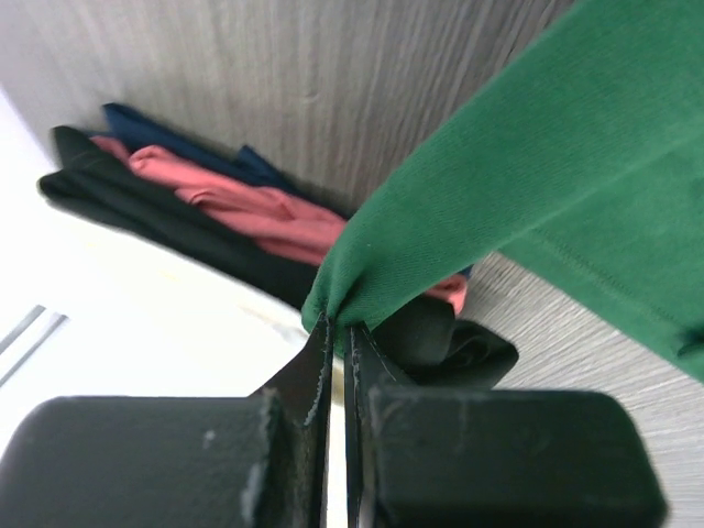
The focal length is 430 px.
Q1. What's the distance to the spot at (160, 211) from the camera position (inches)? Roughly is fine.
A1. 8 in, roughly.

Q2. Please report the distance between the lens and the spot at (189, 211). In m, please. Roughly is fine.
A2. Close to 0.20 m.

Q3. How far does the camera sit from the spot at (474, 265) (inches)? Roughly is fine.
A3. Maybe 8 in.

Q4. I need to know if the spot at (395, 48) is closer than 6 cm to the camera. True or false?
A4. False.

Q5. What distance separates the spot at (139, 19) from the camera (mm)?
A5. I'd estimate 179 mm.

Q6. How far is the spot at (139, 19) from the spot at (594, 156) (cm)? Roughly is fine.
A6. Estimated: 18 cm.

